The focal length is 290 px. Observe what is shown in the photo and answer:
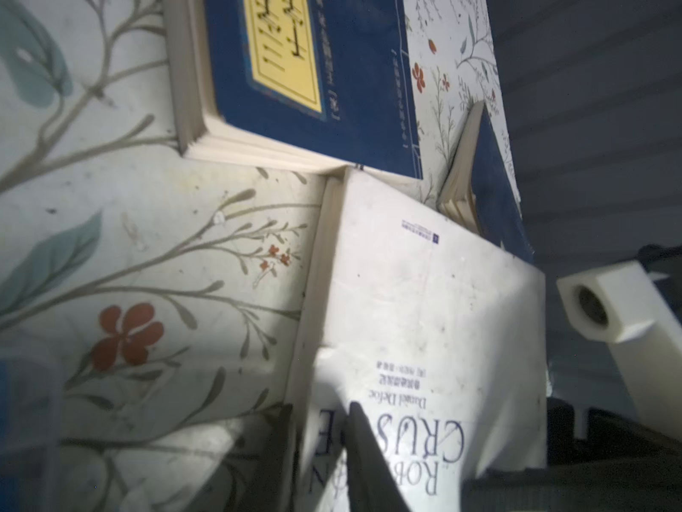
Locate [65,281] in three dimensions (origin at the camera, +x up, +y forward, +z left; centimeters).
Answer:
(-0.5, 5.9, 6.2)

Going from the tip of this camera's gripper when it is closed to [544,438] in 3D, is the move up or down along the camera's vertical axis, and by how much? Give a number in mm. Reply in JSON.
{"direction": "down", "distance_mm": 42}

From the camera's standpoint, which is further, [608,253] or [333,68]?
[608,253]

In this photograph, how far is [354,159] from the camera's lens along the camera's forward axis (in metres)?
0.115

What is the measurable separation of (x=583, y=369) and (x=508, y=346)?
0.417 metres

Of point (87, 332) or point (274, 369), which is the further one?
point (274, 369)

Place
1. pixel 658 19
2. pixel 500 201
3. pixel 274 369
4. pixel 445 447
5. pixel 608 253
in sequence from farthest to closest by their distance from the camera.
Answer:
pixel 608 253, pixel 658 19, pixel 500 201, pixel 445 447, pixel 274 369

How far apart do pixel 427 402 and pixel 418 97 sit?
6.75 inches

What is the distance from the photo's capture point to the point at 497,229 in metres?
0.243

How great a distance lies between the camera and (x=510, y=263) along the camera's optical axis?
16.8cm

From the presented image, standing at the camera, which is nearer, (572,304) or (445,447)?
(445,447)

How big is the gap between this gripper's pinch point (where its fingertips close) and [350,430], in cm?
1.4

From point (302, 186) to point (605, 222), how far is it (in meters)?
0.432

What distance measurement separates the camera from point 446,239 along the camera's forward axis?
0.138 meters

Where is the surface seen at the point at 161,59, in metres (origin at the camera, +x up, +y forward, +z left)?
(0.052, 0.078, 0.052)

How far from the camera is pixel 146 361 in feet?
0.229

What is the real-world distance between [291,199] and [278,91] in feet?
0.118

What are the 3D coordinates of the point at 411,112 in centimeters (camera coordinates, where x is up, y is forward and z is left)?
(7.7, 16.7, -3.9)

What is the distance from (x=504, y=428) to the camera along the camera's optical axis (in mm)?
145

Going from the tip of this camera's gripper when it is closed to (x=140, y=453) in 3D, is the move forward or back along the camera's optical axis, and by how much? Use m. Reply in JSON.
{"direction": "back", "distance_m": 0.026}

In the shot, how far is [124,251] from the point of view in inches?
2.67

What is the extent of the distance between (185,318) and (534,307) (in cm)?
18.4

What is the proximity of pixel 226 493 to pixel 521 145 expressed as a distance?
0.473 m

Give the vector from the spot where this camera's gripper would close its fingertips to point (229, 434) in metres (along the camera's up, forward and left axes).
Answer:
(0.000, -0.009, 0.026)

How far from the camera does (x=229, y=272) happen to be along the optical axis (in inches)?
3.48

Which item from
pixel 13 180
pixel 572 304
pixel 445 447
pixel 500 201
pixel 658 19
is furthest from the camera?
pixel 658 19

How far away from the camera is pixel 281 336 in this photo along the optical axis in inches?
3.99
